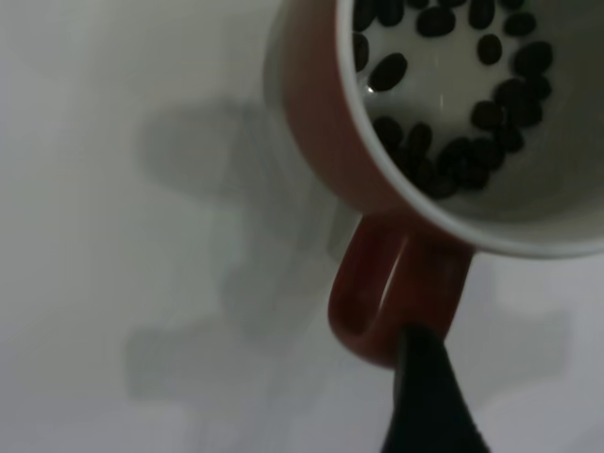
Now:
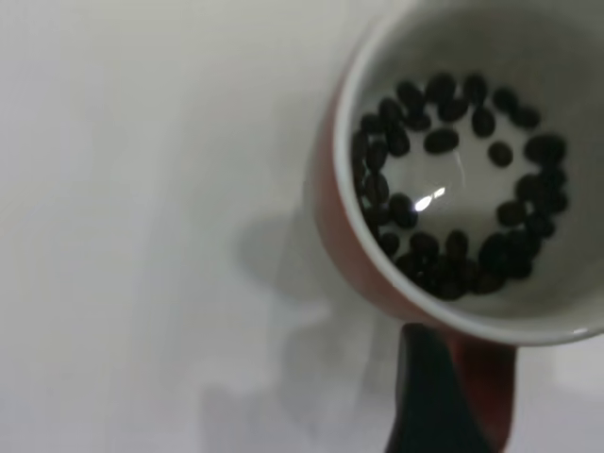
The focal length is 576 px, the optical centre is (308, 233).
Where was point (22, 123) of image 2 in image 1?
out of view
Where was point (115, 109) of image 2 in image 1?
out of view
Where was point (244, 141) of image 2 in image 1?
out of view
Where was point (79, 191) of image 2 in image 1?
out of view
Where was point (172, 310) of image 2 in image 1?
out of view
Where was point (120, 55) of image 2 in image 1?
out of view
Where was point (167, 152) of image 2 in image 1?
out of view
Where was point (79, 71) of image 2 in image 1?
out of view
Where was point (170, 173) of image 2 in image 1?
out of view
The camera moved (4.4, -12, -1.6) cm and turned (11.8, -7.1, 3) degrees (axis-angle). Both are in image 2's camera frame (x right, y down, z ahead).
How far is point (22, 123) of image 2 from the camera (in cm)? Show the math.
In image 1: out of view, so can't triangulate
Depth by eye ≈ 23.0 cm
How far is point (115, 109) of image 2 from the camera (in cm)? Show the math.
In image 1: out of view, so can't triangulate
Depth by eye ≈ 22.9 cm
